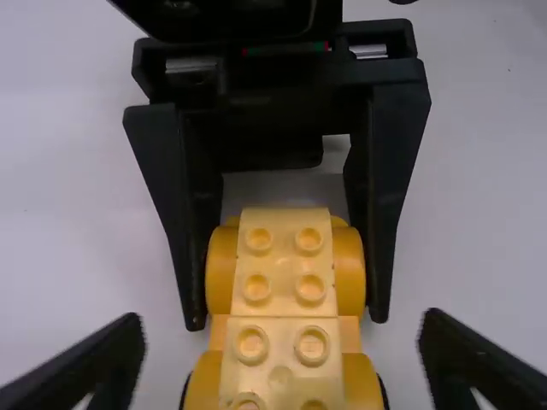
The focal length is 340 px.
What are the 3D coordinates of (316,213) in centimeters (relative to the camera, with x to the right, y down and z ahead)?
(1.2, 0.2, 11.7)

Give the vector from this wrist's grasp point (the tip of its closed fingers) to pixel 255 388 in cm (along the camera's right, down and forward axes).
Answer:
(-0.7, 1.3, -0.8)

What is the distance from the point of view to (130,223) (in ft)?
0.54

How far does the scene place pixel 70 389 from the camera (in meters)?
0.07

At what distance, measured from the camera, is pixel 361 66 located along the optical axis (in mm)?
112

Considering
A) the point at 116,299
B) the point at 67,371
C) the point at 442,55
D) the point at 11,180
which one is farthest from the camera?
the point at 442,55

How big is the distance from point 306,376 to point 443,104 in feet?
0.62

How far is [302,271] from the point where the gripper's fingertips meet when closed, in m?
0.02

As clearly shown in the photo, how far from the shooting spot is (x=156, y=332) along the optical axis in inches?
5.29

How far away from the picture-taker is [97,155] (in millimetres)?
189

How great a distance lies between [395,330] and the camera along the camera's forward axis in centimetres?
13.3

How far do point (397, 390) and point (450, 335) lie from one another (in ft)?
0.18

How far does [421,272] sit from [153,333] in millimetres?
116

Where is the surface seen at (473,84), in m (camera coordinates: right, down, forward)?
(0.128, -0.083, 0.220)

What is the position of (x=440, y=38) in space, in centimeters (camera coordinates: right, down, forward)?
(12.1, -12.8, 25.0)

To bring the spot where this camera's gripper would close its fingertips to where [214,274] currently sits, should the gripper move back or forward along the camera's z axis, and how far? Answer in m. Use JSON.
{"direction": "forward", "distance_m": 0.019}

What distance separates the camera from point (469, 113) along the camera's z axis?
0.20 m

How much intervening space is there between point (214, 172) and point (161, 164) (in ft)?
0.14

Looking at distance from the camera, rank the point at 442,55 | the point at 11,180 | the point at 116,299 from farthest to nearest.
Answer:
the point at 442,55, the point at 11,180, the point at 116,299

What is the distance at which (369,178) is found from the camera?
11.3 centimetres

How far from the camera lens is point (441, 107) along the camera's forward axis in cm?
20.7

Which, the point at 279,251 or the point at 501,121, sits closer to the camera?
the point at 279,251

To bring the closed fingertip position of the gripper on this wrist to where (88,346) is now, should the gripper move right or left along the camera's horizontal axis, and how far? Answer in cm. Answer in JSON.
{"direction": "left", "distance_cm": 4.2}

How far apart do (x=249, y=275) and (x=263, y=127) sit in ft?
0.21

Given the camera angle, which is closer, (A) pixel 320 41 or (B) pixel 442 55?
(A) pixel 320 41

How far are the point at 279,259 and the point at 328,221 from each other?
21mm

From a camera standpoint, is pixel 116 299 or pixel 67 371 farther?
pixel 116 299
